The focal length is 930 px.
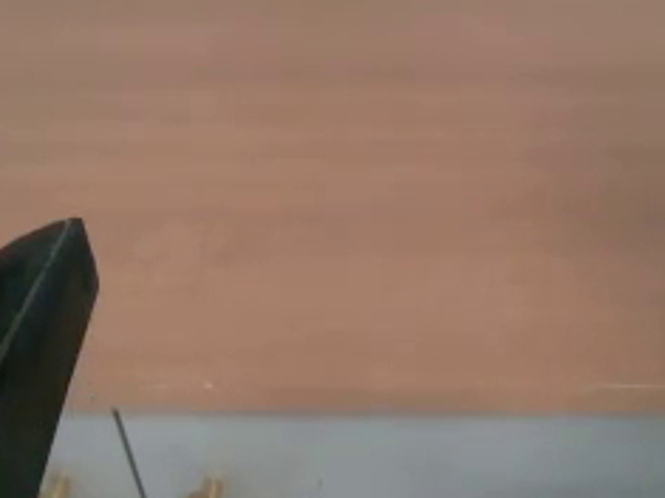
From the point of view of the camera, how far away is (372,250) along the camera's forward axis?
46.5cm

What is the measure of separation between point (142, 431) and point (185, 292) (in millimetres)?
70

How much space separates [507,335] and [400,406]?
2.46 inches

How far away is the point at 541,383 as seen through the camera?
398 millimetres

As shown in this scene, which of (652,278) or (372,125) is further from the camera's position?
(372,125)

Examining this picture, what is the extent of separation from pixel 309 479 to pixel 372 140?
202mm

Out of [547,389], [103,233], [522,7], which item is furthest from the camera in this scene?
[522,7]

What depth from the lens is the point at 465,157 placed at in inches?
20.57

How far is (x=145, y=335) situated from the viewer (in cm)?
42.7

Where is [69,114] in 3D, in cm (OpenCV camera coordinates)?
(-16.0, -8.2, 57.0)

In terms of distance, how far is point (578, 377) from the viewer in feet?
1.311

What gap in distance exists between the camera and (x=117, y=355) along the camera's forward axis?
41.9cm

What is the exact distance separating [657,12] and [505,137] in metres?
0.201

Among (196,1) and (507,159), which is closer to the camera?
(507,159)

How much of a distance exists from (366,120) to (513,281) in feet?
0.522

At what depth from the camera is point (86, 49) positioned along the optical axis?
62.9 centimetres

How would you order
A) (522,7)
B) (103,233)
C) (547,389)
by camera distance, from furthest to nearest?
(522,7)
(103,233)
(547,389)

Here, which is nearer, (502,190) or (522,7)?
(502,190)

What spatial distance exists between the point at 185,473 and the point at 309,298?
0.350 feet

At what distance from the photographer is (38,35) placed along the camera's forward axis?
0.645 m

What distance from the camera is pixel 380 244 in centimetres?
46.9

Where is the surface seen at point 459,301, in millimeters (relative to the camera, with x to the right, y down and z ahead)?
(62, 25, 437)

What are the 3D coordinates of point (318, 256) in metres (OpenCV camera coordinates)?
(-0.006, 0.004, 0.464)
